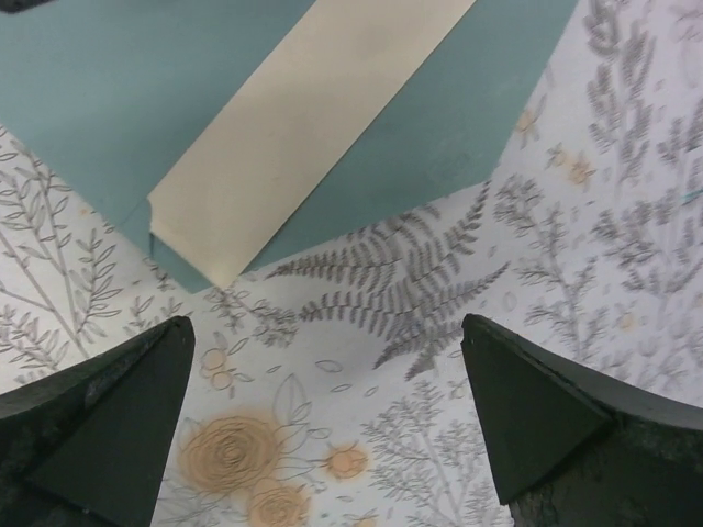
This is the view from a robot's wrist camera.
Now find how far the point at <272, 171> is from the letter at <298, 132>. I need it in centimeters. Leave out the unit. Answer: 1.7
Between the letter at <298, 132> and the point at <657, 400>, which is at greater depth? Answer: letter at <298, 132>
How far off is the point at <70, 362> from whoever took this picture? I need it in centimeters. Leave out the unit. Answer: 16.7
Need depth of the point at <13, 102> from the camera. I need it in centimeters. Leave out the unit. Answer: 13.8
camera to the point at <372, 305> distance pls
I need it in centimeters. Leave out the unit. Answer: 20.4
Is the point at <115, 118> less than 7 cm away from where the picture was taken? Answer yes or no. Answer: no
